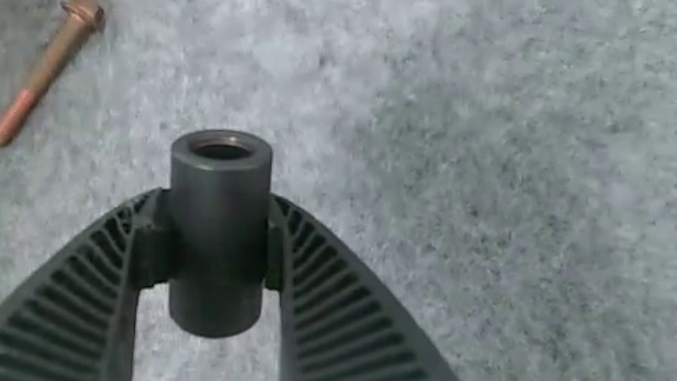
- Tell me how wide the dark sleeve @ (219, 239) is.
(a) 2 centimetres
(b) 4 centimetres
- a
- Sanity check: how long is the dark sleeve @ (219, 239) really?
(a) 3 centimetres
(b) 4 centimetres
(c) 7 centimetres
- b
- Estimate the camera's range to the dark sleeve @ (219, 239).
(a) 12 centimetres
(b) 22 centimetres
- a
